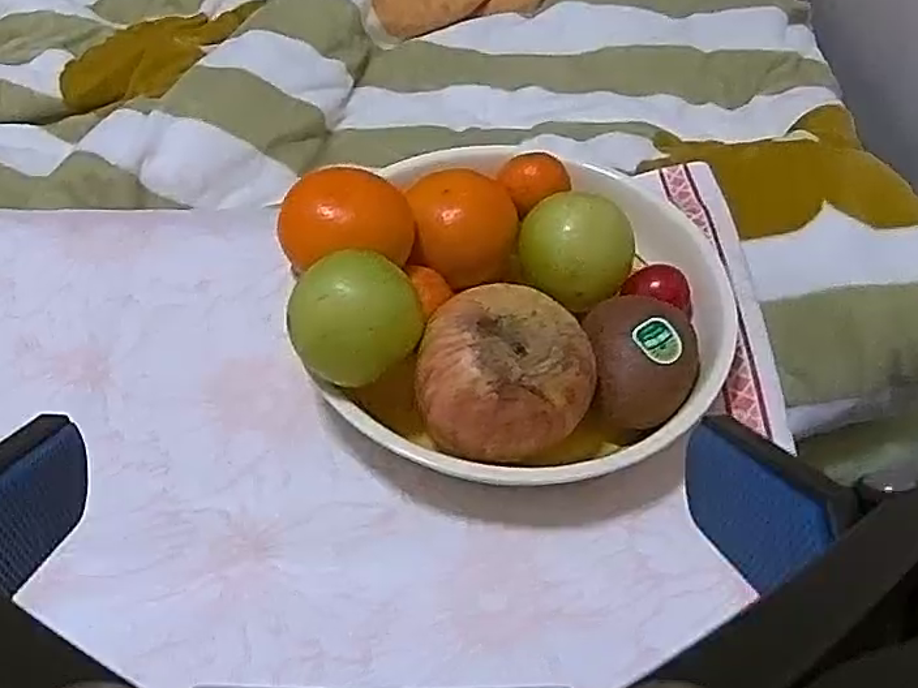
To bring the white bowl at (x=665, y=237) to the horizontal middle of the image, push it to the left.
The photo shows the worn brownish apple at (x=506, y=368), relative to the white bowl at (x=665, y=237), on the left.
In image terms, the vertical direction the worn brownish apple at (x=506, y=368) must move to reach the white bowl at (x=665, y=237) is up.
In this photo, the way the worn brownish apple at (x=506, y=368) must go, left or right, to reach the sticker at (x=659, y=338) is right.
